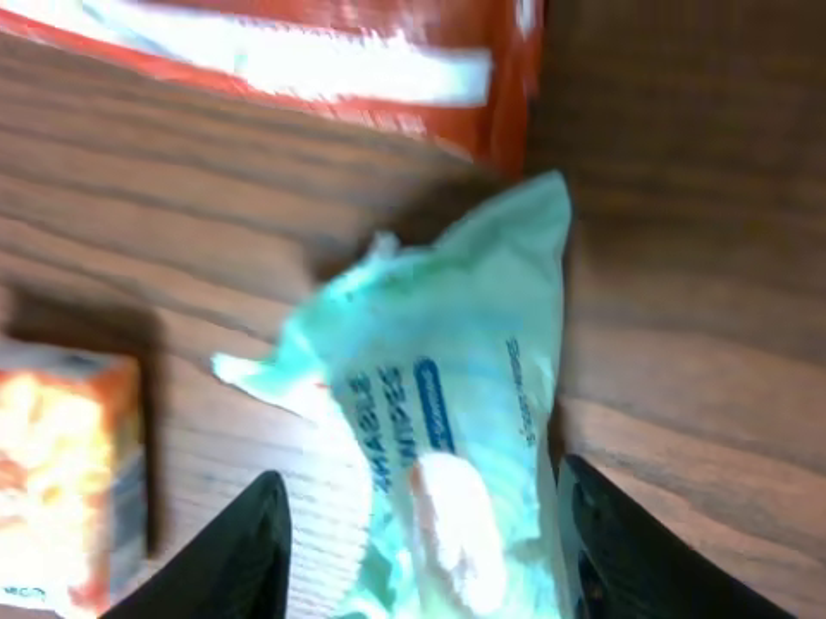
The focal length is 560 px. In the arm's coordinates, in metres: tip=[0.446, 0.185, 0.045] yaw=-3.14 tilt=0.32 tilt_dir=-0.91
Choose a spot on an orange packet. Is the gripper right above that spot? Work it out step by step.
Orange packet: at (28, 410)
Spot straight below the gripper: (422, 472)
Gap right in the picture ≈ -0.100 m
Gap up in the picture ≈ 0.001 m
Picture right, in the arm's axes = (cos(yaw), sin(yaw)) = (cos(-3.14), sin(-3.14)) = (-1.000, -0.002)
Picture up, in the arm's axes = (-sin(yaw), cos(yaw)) = (0.002, -1.000)
Move = gap right * picture right + gap up * picture up = -0.100 * (-1.000, -0.002) + 0.001 * (0.002, -1.000) = (0.100, -0.001) m
New position = tip + move = (0.446, 0.185) + (0.100, -0.001) = (0.546, 0.184) m
Length of the move = sqrt(0.100^2 + (-0.001)^2) = 0.100 m
Lined up (within 0.02 m)? 0.100 >= 0.02, so no
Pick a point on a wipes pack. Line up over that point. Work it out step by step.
Wipes pack: at (422, 341)
Spot straight below the gripper: (422, 472)
Gap right in the picture ≈ -0.001 m
Gap up in the picture ≈ 0.025 m
Picture right, in the arm's axes = (cos(yaw), sin(yaw)) = (cos(-3.14), sin(-3.14)) = (-1.000, -0.002)
Picture up, in the arm's axes = (-sin(yaw), cos(yaw)) = (0.002, -1.000)
Move = gap right * picture right + gap up * picture up = -0.001 * (-1.000, -0.002) + 0.025 * (0.002, -1.000) = (0.001, -0.025) m
New position = tip + move = (0.446, 0.185) + (0.001, -0.025) = (0.447, 0.160) m
Length of the move = sqrt(0.001^2 + (-0.025)^2) = 0.025 m
Lined up already (within 0.02 m)? 0.025 >= 0.02, so no
